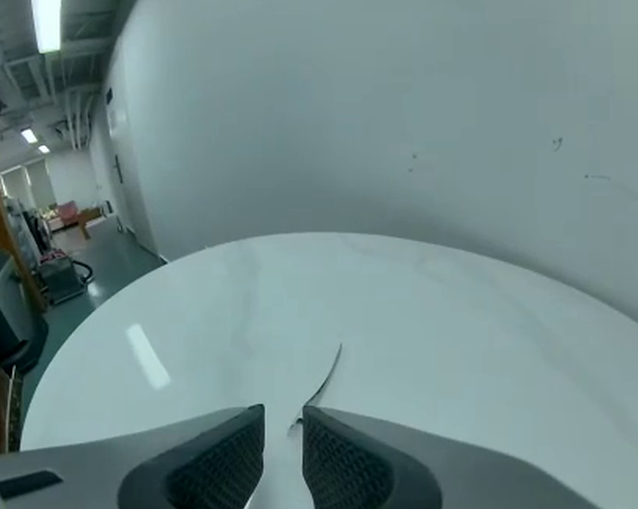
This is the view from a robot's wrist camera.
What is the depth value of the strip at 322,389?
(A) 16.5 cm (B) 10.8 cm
A
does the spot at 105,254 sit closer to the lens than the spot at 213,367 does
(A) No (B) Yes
A
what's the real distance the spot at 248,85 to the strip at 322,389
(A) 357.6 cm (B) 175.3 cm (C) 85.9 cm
C
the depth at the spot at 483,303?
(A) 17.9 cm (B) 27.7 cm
B
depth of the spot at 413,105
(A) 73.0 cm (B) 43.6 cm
B
